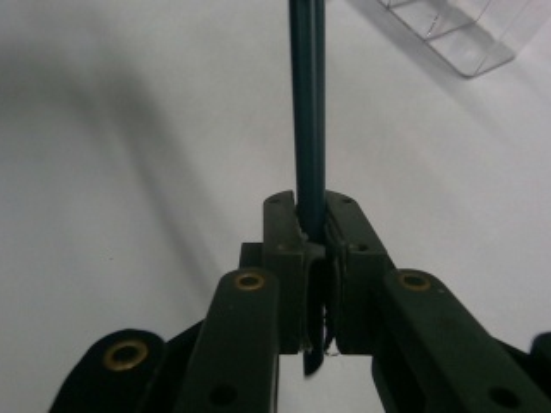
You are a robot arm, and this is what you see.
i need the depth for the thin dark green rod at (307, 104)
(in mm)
84 mm
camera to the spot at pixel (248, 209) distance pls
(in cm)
19 cm
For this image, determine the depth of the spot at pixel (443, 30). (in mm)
268 mm
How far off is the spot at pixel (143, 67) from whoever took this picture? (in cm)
23 cm
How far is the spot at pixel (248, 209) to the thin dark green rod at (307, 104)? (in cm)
11 cm
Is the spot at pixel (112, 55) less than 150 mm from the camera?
no
